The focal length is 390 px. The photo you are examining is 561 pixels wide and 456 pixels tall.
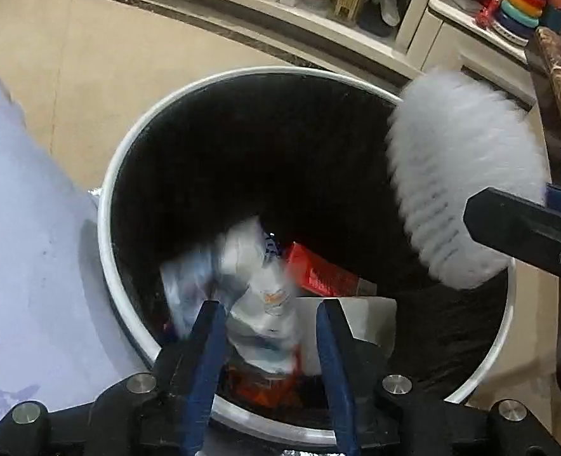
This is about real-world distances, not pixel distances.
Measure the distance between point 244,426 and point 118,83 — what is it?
1.002 m

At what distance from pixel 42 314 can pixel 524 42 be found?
1.067m

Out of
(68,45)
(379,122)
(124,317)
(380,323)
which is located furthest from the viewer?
(68,45)

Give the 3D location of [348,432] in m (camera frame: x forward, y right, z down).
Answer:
(0.071, 0.014, 0.041)

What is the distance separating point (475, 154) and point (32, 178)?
0.215m

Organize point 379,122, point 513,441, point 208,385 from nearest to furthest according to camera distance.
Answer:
1. point 513,441
2. point 208,385
3. point 379,122

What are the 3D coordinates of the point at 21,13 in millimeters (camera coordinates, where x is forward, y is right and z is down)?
(1036, -940, -776)

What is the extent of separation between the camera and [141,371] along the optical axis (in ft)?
0.454

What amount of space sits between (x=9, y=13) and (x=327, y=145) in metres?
1.487

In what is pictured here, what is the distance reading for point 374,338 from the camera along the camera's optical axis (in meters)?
0.255

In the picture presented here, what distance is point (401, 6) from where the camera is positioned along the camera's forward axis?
3.303 ft

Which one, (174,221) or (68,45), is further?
(68,45)

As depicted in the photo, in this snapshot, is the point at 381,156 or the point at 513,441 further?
the point at 381,156

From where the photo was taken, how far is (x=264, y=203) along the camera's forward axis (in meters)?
0.270

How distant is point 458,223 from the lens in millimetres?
140

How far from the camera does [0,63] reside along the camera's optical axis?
2.944 ft

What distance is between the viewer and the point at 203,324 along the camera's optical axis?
10.8 cm

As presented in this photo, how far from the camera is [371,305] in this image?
0.871 ft

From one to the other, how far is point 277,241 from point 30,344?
18.1 cm

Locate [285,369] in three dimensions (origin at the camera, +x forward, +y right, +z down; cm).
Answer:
(20.9, 0.3, 7.9)

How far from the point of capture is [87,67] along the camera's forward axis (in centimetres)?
93.3

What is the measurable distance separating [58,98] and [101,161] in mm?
271

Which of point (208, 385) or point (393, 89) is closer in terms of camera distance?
point (208, 385)
